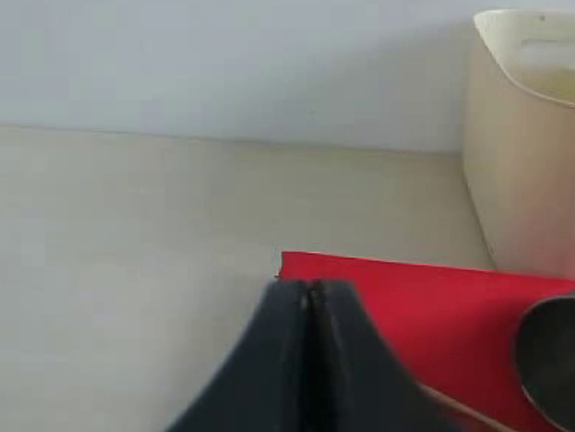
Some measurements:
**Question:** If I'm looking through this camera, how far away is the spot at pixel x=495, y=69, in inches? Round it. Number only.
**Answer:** 19

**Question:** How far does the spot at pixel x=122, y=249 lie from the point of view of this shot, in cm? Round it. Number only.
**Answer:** 53

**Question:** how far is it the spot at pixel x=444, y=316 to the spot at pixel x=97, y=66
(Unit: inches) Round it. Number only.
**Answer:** 16

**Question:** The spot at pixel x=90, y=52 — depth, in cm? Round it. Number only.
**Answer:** 66

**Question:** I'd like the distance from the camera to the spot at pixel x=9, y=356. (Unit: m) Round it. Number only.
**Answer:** 0.43

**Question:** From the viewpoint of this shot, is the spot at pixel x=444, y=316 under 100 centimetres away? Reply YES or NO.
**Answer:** YES.

